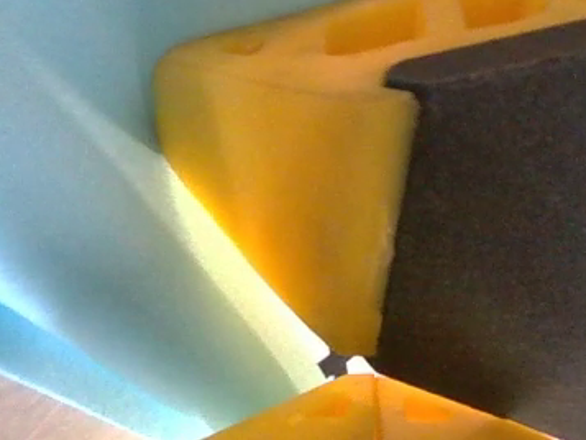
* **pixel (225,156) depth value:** 7.3 centimetres
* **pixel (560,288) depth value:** 6.2 centimetres
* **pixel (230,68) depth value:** 6.7 centimetres
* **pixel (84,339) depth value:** 8.0 centimetres
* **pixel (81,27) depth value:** 7.5 centimetres
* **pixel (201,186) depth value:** 8.1 centimetres
